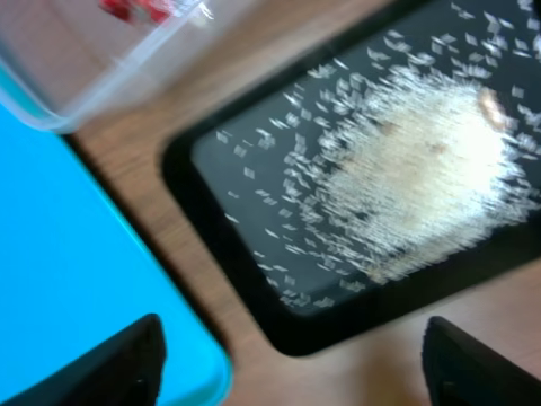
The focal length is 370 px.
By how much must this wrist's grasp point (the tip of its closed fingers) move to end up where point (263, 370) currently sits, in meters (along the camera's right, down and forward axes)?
(-0.012, 0.118, 0.239)

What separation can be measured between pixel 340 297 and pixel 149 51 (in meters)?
0.225

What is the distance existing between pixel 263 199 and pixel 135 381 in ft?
0.681

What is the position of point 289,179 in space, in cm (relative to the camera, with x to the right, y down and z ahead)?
(1.4, -1.7, 27.6)

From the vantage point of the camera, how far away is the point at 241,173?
28.0 cm

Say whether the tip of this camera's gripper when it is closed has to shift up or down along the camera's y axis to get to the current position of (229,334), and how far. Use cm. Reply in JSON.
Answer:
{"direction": "down", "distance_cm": 8.2}

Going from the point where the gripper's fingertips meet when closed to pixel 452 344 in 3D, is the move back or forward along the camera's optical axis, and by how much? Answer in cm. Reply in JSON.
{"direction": "back", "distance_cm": 1.9}

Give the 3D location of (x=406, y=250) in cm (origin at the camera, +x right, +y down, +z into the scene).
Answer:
(10.6, 3.7, 27.8)

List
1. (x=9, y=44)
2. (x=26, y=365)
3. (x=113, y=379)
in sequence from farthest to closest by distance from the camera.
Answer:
1. (x=26, y=365)
2. (x=9, y=44)
3. (x=113, y=379)

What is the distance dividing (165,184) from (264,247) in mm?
92

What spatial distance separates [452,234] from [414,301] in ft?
0.194

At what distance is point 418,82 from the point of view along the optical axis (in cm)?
24.3

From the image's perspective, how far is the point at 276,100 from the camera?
0.856 ft

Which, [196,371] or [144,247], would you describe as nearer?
[144,247]

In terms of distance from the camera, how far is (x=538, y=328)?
285mm

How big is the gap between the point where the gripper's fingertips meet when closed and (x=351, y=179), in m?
0.189

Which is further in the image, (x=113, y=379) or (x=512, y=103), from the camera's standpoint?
(x=512, y=103)

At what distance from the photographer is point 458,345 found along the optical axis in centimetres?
7.4

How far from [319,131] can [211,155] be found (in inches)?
3.27

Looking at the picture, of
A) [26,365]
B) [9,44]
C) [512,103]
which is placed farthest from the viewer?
[26,365]

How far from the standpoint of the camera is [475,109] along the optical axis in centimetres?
24.2

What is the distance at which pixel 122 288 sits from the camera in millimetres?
327

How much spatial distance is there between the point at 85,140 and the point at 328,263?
8.48 inches

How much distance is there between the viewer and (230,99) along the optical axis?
26.7 cm

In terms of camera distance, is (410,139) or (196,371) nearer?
(410,139)

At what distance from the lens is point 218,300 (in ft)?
1.047

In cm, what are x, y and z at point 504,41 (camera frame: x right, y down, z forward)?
(15.4, -10.7, 23.0)
